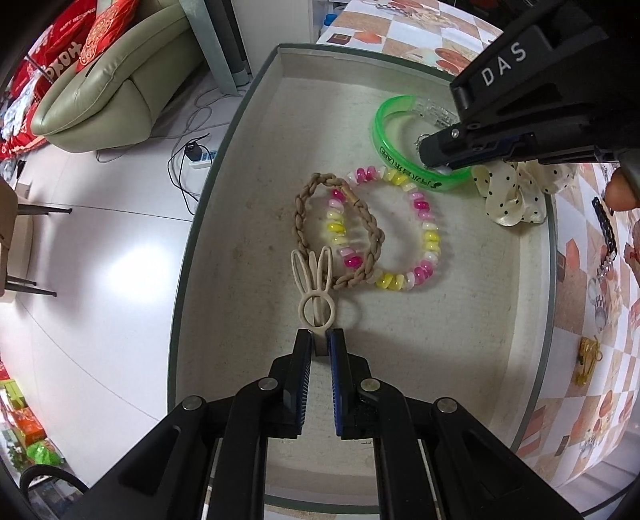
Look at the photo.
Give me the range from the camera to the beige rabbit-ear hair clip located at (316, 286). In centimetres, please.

12.5 centimetres from the camera.

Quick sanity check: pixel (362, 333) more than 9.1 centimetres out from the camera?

Yes.

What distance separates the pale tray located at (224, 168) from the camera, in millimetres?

Maybe 116 millimetres.

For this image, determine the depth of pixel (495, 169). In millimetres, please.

Close to 105 millimetres.

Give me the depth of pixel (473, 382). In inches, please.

5.0 inches or so.

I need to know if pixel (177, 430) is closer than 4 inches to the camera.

Yes.

